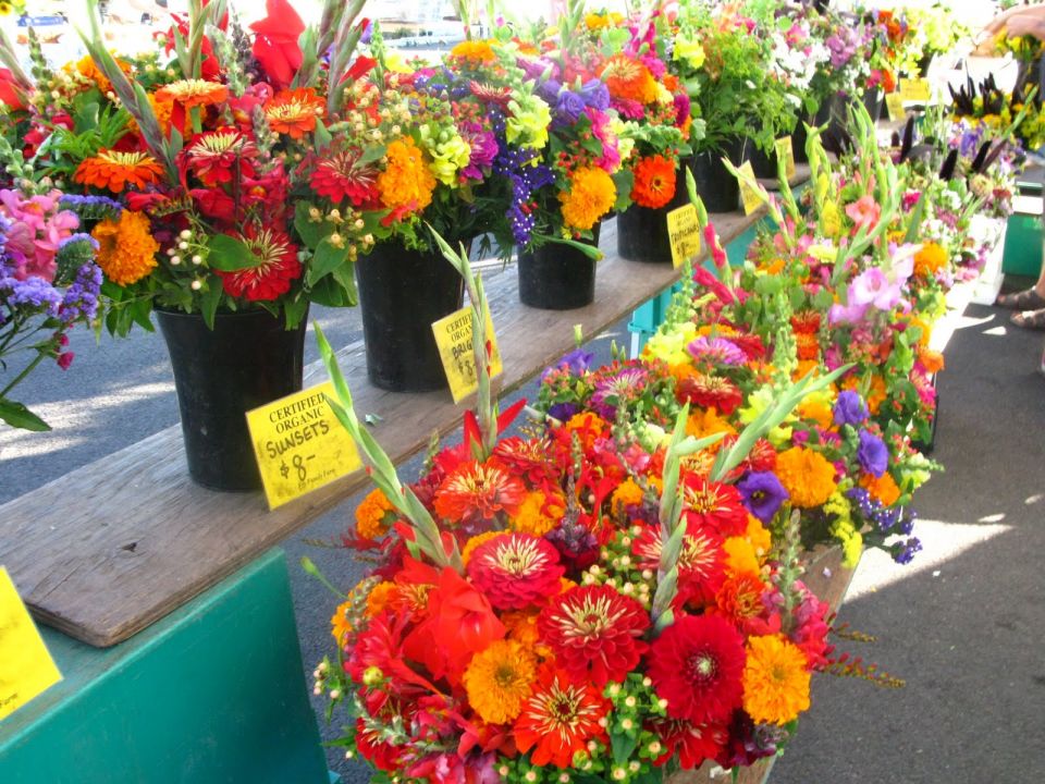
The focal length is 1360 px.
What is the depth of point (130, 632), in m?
1.438
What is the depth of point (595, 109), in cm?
198.0
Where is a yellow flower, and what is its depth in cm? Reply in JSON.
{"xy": [775, 680], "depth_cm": 122.1}
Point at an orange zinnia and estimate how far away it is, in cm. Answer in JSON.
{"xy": [118, 170], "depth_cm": 140.4}
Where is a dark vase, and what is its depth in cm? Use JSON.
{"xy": [228, 387], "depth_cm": 164.3}
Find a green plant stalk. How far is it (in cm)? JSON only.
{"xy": [386, 469], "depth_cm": 121.7}
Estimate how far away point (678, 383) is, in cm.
170.9
